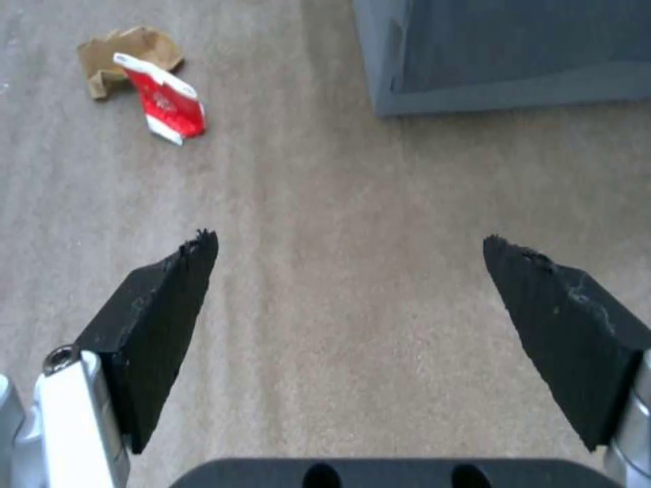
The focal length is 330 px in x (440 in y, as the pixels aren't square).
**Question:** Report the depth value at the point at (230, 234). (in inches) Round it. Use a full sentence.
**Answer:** The range from the camera to the point at (230, 234) is 22 in.

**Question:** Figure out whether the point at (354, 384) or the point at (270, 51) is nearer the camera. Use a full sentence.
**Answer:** Of the point at (354, 384) and the point at (270, 51), the one nearer the lens is the point at (354, 384).

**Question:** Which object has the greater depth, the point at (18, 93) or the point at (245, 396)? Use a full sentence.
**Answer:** Of the point at (18, 93) and the point at (245, 396), the one farther from the camera is the point at (18, 93).

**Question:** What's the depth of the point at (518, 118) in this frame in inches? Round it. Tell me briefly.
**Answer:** The depth of the point at (518, 118) is 26 in.

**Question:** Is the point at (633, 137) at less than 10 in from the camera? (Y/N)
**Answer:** N.

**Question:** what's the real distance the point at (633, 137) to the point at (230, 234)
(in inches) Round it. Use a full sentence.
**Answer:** The straight-line distance between the point at (633, 137) and the point at (230, 234) is 31 in.

